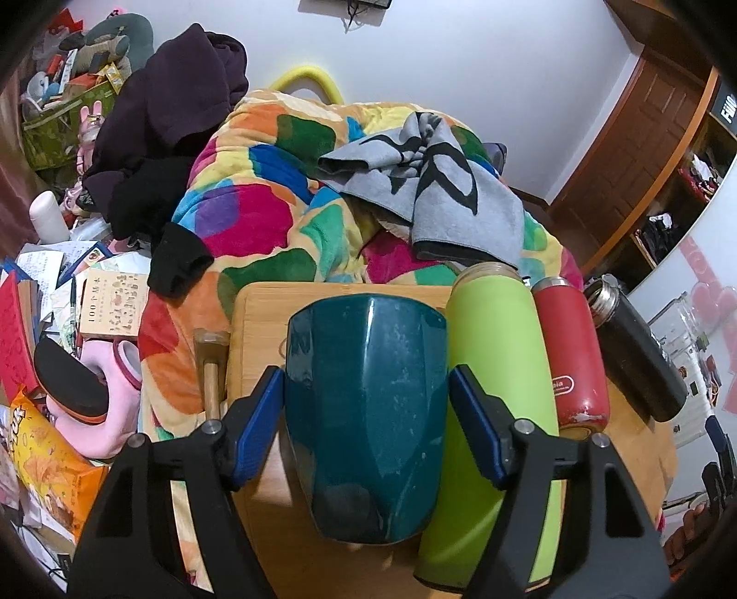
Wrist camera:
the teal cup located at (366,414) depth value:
8.4 centimetres
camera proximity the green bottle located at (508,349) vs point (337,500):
point (337,500)
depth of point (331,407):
8.8 centimetres
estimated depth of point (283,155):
48.7 centimetres
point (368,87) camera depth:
125.4 centimetres
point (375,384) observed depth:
8.8 centimetres
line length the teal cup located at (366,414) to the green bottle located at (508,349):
8.1 centimetres
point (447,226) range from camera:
34.6 centimetres
